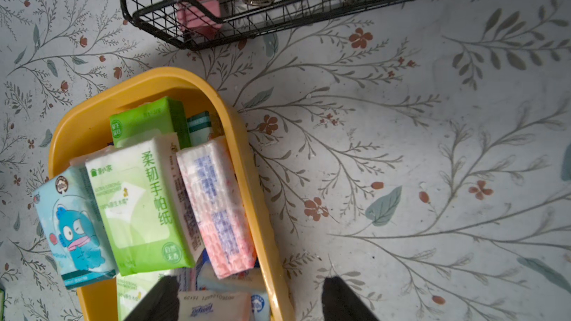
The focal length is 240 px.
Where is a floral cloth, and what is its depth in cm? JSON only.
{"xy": [419, 113], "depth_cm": 17.3}
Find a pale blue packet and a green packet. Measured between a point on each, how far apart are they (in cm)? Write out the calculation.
Pale blue packet: pixel (70, 218), depth: about 15.7 cm
Green packet: pixel (135, 177), depth: about 14.1 cm
Gap across the image: about 5.8 cm
Depth gap = 15.7 - 14.1 = 1.6 cm
Total distance = sqrt(gap across the image^2 + depth gap^2) = sqrt(5.8^2 + 1.6^2) = 6.0 cm
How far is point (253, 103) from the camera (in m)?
0.210
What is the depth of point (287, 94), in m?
0.201
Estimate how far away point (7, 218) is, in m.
0.326
